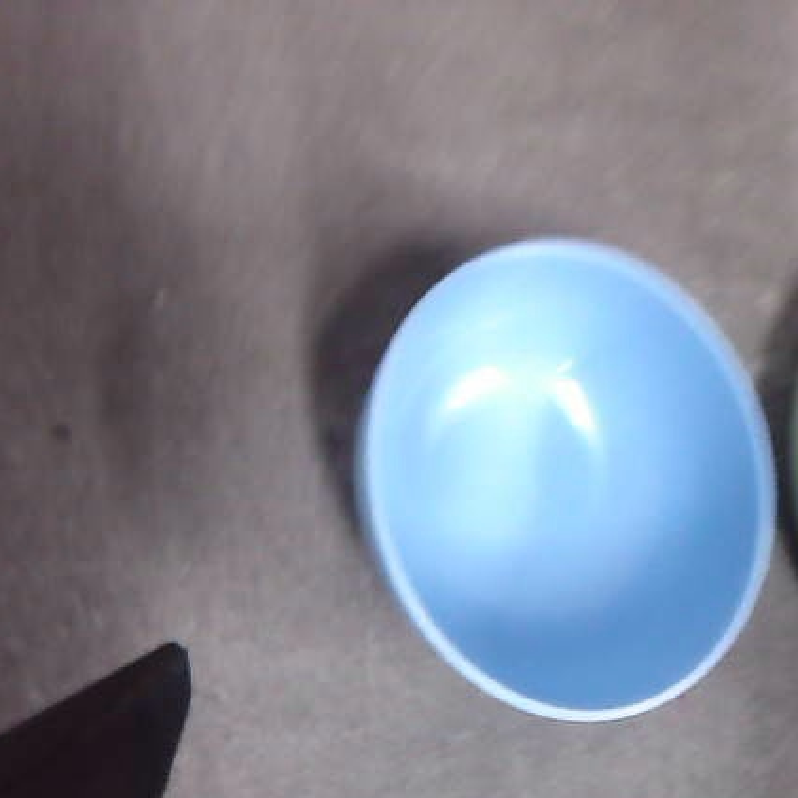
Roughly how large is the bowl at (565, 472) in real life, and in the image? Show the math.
True span ≈ 13.9 cm
Edge pixels: (460, 265), (675, 694)
Span in the image = √((675 - 460)² + (694 - 265)²) = 480 px
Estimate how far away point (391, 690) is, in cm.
26.3
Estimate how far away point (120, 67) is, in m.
0.252
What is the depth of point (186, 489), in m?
0.243
